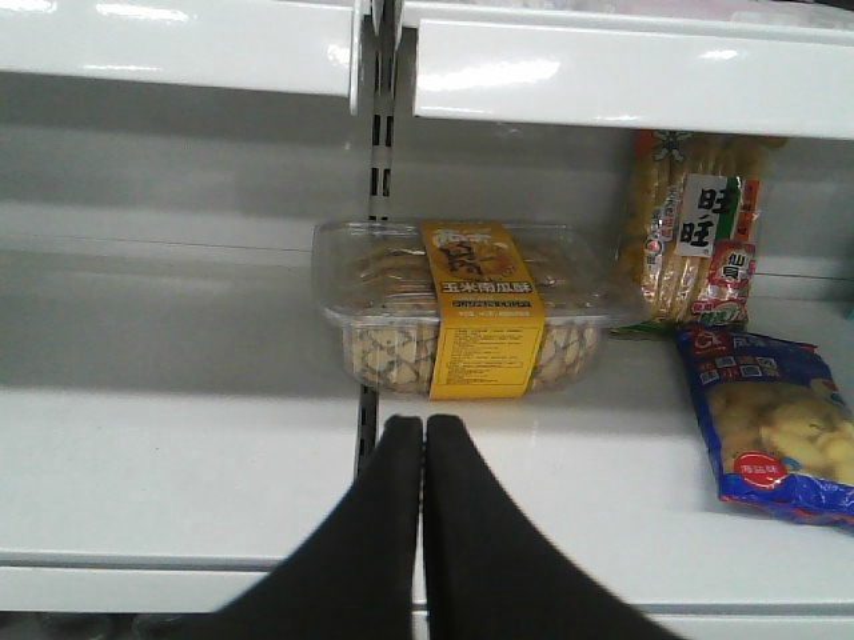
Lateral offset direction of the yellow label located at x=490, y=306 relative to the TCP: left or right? Going by the photo, right.
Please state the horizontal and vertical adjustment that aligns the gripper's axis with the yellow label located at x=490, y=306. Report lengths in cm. It's 4.5cm right and 9.4cm down.
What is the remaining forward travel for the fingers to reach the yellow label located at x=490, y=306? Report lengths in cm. 31.5cm forward.
